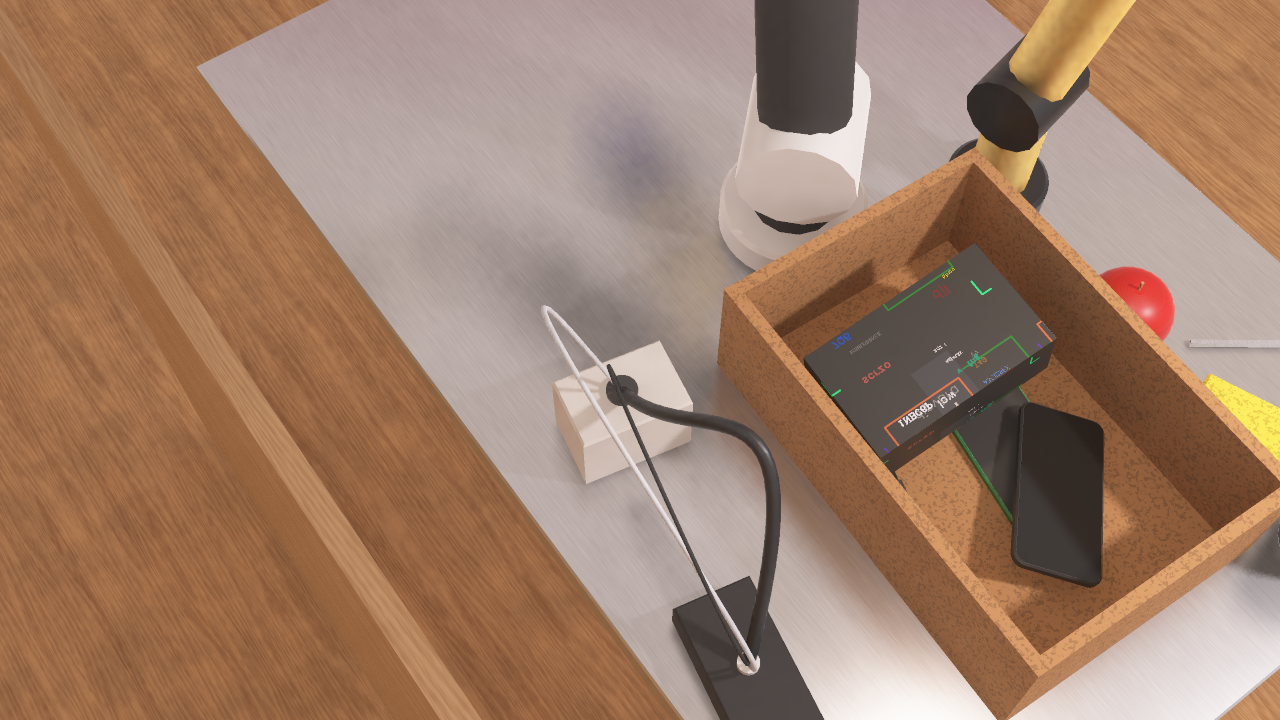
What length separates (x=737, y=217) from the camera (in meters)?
1.301

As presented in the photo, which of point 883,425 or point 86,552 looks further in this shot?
point 86,552

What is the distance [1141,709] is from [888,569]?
21.7 centimetres

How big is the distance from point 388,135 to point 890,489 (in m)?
0.614

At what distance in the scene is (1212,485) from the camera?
1157mm

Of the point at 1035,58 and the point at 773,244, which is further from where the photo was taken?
the point at 773,244

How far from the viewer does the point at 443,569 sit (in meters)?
1.835

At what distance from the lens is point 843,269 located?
1.240 m

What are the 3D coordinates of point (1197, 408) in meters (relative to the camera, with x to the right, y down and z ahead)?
(0.431, 0.038, 1.123)

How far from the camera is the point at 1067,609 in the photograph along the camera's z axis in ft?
3.781

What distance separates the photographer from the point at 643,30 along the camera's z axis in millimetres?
1456

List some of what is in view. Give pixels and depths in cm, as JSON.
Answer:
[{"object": "phone", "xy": [1058, 495], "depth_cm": 117.4}]

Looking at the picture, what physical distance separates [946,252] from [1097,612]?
353 mm

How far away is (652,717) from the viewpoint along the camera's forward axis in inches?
68.58

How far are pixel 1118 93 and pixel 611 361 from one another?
52.82 inches

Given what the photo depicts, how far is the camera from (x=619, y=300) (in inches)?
51.12

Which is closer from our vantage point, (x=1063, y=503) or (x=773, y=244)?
(x=1063, y=503)

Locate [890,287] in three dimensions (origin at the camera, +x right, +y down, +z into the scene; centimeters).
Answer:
(22.4, -6.5, 130.2)
